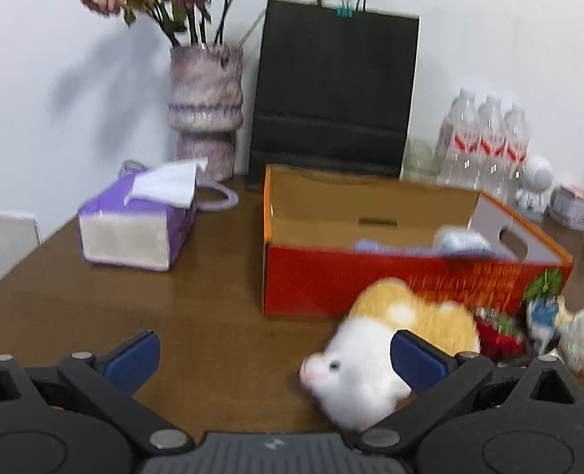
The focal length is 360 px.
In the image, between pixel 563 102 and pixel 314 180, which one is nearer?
pixel 314 180

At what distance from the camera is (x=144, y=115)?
67.2 centimetres

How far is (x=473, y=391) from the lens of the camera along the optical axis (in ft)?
0.25

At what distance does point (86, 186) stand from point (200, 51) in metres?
0.44

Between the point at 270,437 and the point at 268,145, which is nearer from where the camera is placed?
the point at 270,437

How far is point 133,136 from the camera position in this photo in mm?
692

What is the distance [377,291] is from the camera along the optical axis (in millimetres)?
256

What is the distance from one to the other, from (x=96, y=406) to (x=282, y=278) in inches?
8.71

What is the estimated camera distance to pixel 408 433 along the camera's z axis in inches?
2.40

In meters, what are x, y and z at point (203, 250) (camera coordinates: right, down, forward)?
(-0.100, 0.015, 0.404)

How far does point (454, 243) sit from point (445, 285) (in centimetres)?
10.7

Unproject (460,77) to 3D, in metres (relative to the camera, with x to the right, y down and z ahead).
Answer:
(0.338, -0.320, 0.620)

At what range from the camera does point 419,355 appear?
0.380ft

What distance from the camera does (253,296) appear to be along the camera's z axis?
1.093 feet

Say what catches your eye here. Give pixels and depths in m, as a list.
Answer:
- plush toy [380, 355]: 0.207 m

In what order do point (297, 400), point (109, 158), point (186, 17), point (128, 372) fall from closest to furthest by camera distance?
1. point (128, 372)
2. point (297, 400)
3. point (186, 17)
4. point (109, 158)

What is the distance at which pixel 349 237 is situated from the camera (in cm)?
47.3

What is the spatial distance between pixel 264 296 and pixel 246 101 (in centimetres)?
46.4
